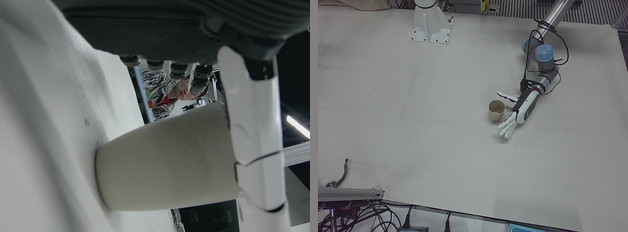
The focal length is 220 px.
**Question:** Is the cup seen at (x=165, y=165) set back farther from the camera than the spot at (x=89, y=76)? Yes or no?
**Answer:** No

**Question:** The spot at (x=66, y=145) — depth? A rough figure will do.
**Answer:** ~0.13 m

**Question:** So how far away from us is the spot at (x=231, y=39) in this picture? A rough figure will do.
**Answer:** ~0.07 m

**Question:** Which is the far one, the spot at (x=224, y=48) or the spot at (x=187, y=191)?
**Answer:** The spot at (x=187, y=191)

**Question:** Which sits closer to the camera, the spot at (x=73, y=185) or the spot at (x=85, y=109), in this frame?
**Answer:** The spot at (x=73, y=185)

